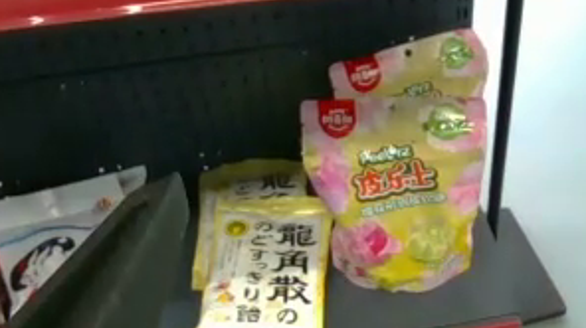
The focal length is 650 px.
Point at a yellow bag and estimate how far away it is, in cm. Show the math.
Pixel: (272, 232)
Opposite edges: (210, 269), (324, 278)
Span in the image = sqrt((324 - 210)**2 + (278 - 269)**2) = 114 px
Real span ~ 12.0 cm
Depth = focal length * real span / span in the image = 650 * 12.0 / 114 = 68.4 cm
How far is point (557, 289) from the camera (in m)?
1.380
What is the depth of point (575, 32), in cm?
193.8
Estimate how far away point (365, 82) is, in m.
0.638
